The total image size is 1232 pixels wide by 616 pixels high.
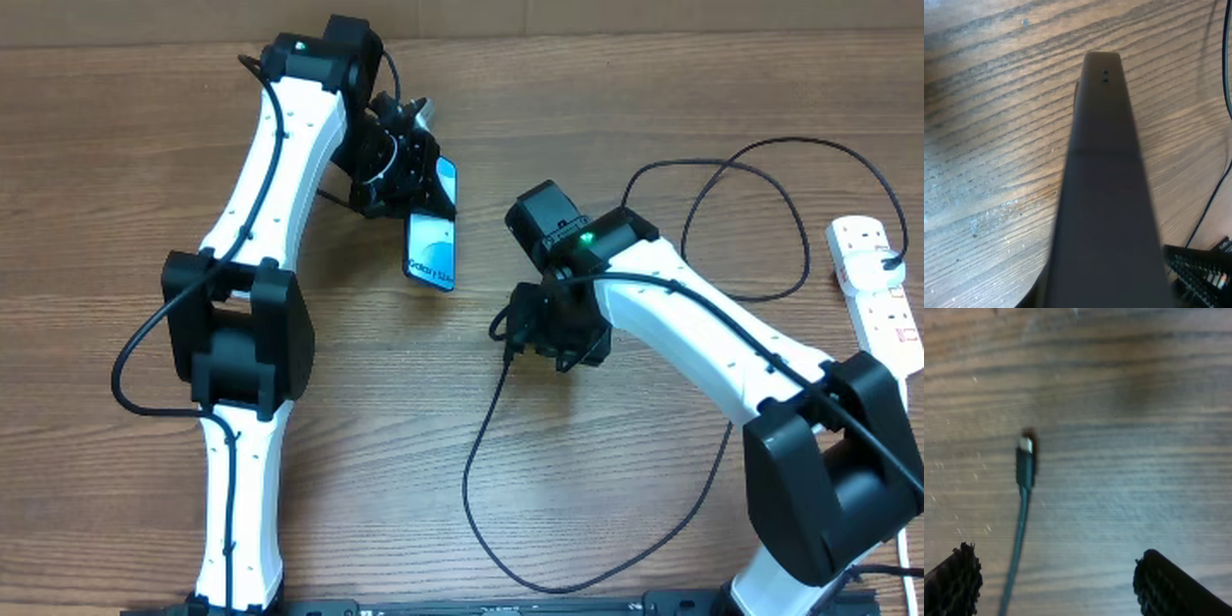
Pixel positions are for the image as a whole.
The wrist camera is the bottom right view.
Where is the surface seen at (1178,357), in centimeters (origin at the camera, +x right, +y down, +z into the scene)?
(4.2, -4.4, 11.8)

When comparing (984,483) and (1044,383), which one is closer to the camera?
(1044,383)

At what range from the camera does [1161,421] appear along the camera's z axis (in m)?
0.13

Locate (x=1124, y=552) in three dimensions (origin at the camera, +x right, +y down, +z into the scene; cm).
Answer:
(2.8, 5.4, 16.9)

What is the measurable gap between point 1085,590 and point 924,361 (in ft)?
0.55

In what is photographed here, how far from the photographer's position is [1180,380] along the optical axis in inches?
4.81

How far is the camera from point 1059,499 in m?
0.16

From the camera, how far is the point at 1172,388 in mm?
124

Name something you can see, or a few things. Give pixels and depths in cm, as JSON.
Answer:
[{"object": "charger", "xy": [1025, 469], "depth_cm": 14.5}]

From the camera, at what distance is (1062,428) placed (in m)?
0.14

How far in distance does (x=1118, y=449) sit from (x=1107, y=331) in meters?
0.05

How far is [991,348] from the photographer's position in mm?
125

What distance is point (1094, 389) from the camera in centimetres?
12.8

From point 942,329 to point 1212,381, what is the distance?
0.12 metres

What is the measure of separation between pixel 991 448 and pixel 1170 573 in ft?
0.36

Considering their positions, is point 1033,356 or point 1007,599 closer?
point 1033,356

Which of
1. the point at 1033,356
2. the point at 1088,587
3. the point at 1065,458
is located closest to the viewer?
the point at 1033,356

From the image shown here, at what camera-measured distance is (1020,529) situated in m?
0.17
